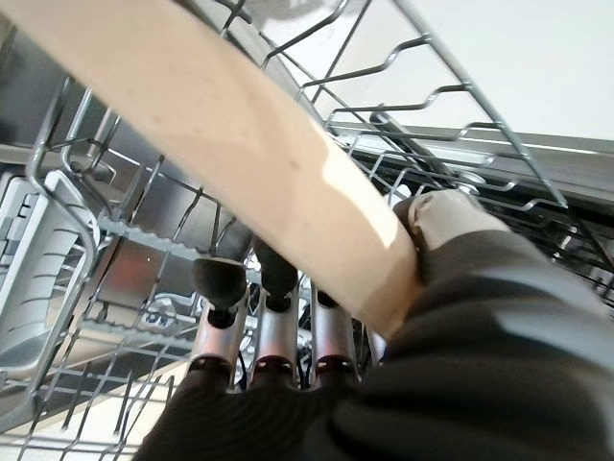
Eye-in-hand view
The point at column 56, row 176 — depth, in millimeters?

approximately 186 mm

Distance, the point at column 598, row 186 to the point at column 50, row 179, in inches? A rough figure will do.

approximately 15 in

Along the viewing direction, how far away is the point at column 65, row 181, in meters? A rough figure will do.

approximately 0.19 m

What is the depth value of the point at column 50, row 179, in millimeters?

approximately 186 mm

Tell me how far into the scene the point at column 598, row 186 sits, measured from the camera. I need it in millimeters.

approximately 225 mm

